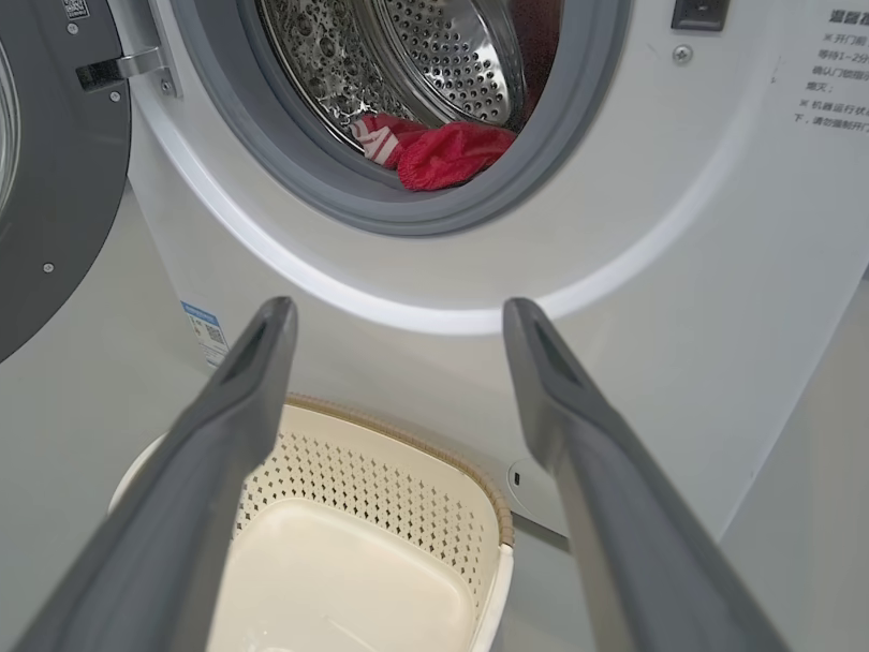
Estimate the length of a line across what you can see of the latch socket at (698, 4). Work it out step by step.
Actual size ≈ 2.1 cm
Endpoints: (675, 3), (728, 6)
Size in pixels = √((728 - 675)² + (6 - 3)²) = 53 px
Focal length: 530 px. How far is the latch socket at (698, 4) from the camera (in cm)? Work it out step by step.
Depth = focal length × actual size / size in pixels = 530 × 2.1 / 53 = 21.0 cm
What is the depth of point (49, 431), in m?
0.661
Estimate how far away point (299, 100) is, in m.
0.462
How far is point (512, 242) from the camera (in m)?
0.344
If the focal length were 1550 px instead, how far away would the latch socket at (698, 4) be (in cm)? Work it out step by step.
Depth = focal length × actual size / size in pixels = 1550 × 2.1 / 53 = 61.4 cm
